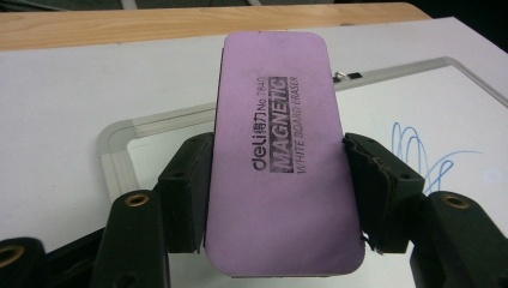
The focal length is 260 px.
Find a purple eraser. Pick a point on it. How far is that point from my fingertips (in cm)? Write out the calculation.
Where the fingertips would meet: pixel (276, 161), depth ≈ 11.4 cm
Purple eraser: pixel (284, 232), depth ≈ 7.7 cm
Ahead = object depth − fingertip depth = 7.7 − 11.4 = -3.7 cm
Right of the fingertips ≈ -0.1 cm
Down from the fingertips ≈ 1.9 cm
Straight-line distance = √(ahead² + right² + down²) = √((-3.7)² + (-0.1)² + 1.9²) = 4.2 cm
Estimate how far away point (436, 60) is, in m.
0.354
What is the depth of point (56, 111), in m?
0.193
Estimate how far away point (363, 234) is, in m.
0.084
